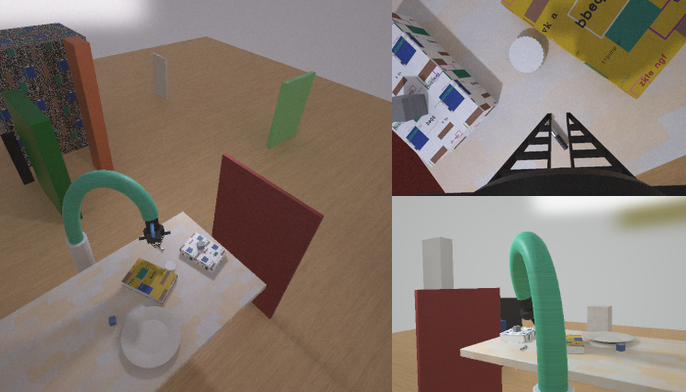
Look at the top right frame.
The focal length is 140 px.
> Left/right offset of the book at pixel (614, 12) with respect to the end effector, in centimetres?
Right 5.8 centimetres.
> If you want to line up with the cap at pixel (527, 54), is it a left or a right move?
Left.
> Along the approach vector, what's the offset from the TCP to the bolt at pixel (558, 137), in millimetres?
40 millimetres.
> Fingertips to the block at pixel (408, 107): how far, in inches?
6.8 inches.
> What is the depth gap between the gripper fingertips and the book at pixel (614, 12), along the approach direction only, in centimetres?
7.8 centimetres.
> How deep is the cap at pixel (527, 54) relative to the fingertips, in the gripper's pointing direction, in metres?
0.086 metres.
